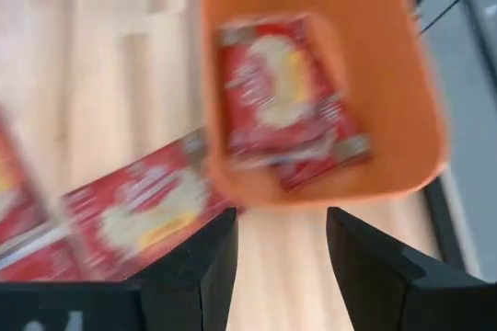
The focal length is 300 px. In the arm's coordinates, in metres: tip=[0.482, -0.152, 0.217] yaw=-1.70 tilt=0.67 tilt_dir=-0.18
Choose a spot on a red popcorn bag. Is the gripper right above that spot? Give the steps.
Red popcorn bag: at (137, 211)
Spot straight below the gripper: (259, 246)
Gap right in the picture ≈ -0.127 m
Gap up in the picture ≈ 0.035 m
Picture right, in the arm's axes = (cos(yaw), sin(yaw)) = (cos(-1.70), sin(-1.70)) = (-0.129, -0.992)
Picture up, in the arm's axes = (-sin(yaw), cos(yaw)) = (0.992, -0.129)
Move = gap right · picture right + gap up · picture up = -0.127 · (-0.129, -0.992) + 0.035 · (0.992, -0.129) = (0.051, 0.121) m
New position = tip + move = (0.482, -0.152) + (0.051, 0.121) = (0.533, -0.031) m
Length of the move = √(0.051² + 0.121²) = 0.131 m
Lined up (within 0.02 m)? 0.131 ≥ 0.02, so no
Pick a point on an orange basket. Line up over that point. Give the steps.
Orange basket: at (363, 31)
Spot straight below the gripper: (259, 246)
Gap right in the picture ≈ 0.109 m
Gap up in the picture ≈ 0.223 m
Picture right, in the arm's axes = (cos(yaw), sin(yaw)) = (cos(-1.70), sin(-1.70)) = (-0.129, -0.992)
Picture up, in the arm's axes = (-sin(yaw), cos(yaw)) = (0.992, -0.129)
Move = gap right · picture right + gap up · picture up = 0.109 · (-0.129, -0.992) + 0.223 · (0.992, -0.129) = (0.207, -0.137) m
New position = tip + move = (0.482, -0.152) + (0.207, -0.137) = (0.689, -0.289) m
Length of the move = √(0.207² + (-0.137)²) = 0.248 m
Lined up before the move (within 0.02 m)? 0.248 ≥ 0.02, so no
